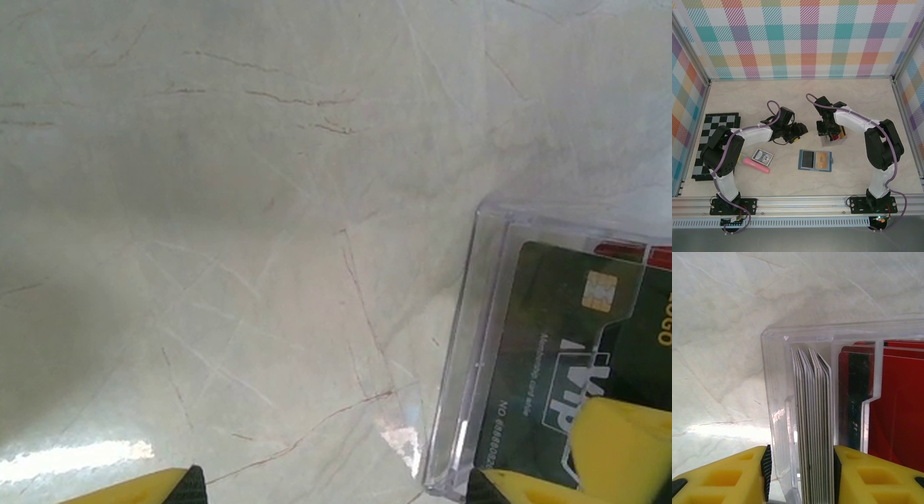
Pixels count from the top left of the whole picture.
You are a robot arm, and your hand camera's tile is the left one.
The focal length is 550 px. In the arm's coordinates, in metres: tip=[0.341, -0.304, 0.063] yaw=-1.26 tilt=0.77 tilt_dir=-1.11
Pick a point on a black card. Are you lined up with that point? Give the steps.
Black card: pixel (578, 358)
Where the gripper would land, going straight down: (201, 401)
Error right in the image ≈ 0.110 m
Error up in the image ≈ -0.014 m, ignoring height (the point only appears above the landing spot because of the viewpoint)
Image right, in the arm's axes = (cos(yaw), sin(yaw)) = (cos(-1.26), sin(-1.26)) = (0.306, -0.952)
Image up, in the arm's axes = (-sin(yaw), cos(yaw)) = (0.952, 0.306)
Move = error right × image right + error up × image up = 0.110 × (0.306, -0.952) + (-0.014) × (0.952, 0.306) = (0.020, -0.109) m
Goal = tip + move = (0.341, -0.304) + (0.020, -0.109) = (0.361, -0.413) m
Distance to move = √(0.020² + (-0.109)²) = 0.111 m
Lined up (within 0.02 m)? 0.111 ≥ 0.02, so no
